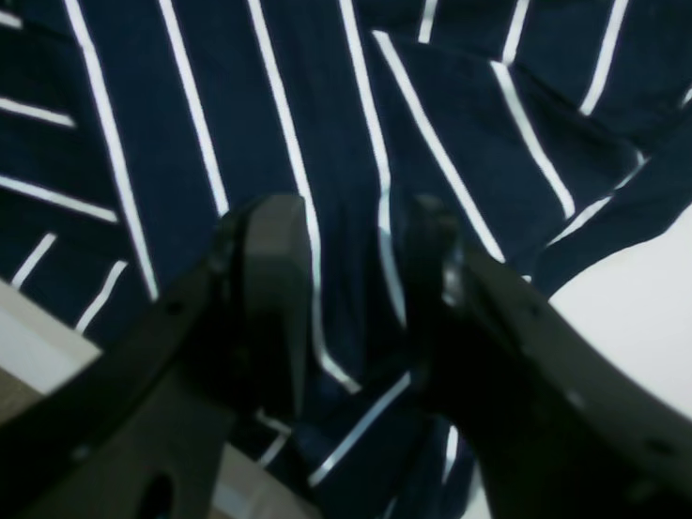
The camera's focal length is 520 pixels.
Looking at the spot at pixel (270,83) and the spot at pixel (7,331), the camera sits closer to the spot at pixel (270,83).
Seen from the camera, the spot at pixel (684,374) lies at a depth of 19.5 centimeters.
Going straight from the spot at pixel (349,39) to the shirt at (251,66) covers 3.3 centimeters.
The estimated depth of the shirt at (251,66) from the camera is 17.0 centimeters.
In this image, the depth of the spot at pixel (677,301) is roughly 19.2 centimeters.
The camera sees the spot at pixel (633,328) at a depth of 19.5 centimeters.
